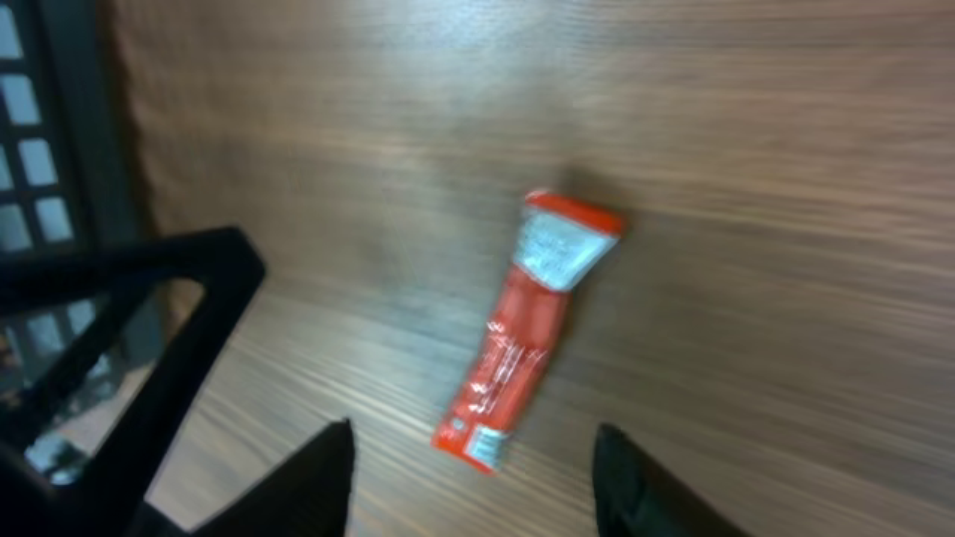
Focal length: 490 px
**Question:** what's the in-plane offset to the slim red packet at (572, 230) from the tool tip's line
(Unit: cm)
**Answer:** Shift 3.5 centimeters to the right and 1.1 centimeters up.

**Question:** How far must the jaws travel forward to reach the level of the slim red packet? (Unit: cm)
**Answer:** The slim red packet is 9.1 centimeters ahead.

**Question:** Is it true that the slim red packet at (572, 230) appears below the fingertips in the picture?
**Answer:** No.

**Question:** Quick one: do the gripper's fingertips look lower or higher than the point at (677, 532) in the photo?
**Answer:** The gripper's fingertips are higher in the photo.

